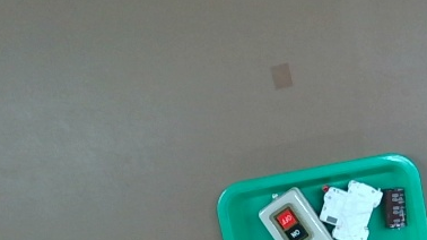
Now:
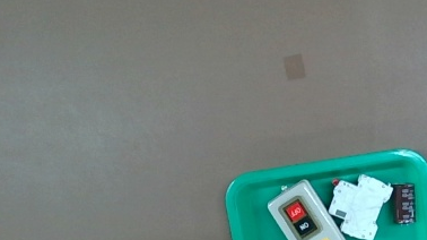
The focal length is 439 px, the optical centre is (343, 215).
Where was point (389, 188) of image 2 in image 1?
[379, 193]
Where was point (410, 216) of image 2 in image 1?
[401, 220]
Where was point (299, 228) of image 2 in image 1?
[291, 235]
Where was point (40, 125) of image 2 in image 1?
[32, 141]
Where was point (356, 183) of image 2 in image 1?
[346, 189]
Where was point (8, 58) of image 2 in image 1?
[0, 77]
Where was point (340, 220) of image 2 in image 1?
[331, 226]
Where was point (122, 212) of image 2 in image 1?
[116, 225]
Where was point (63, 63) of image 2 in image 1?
[54, 80]
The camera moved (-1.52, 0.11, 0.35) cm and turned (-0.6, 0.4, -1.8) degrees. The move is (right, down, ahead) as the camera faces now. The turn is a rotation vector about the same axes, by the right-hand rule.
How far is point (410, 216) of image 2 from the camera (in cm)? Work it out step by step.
Same point in image 1: (401, 220)
Lens distortion: small
Corrected for the turn = (401, 220) rotated by (0.6, -0.4, 1.8) degrees = (398, 217)
Disparity in x = 398 − 410 = -12 px
Pixels from centre = 398 − 343 = 55 px
Depth = (focal length × move right − pixels from centre × move ahead) / disparity = (439 × (-1.52) − 55 × 0.35) / (-12) = (-667.28 − 19.25) / (-12) = -686.53 / (-12) = 57.2 cm
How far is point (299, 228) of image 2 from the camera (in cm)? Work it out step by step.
Same point in image 1: (291, 235)
Lens distortion: small
Corrected for the turn = (291, 235) rotated by (0.6, -0.4, 1.8) degrees = (287, 229)
Disparity in x = 287 − 299 = -12 px
Pixels from centre = 287 − 343 = -56 px
Depth = (focal length × move right − pixels from centre × move ahead) / disparity = (439 × (-1.52) − (-56) × 0.35) / (-12) = (-667.28 − (-19.6)) / (-12) = -647.68 / (-12) = 54.0 cm
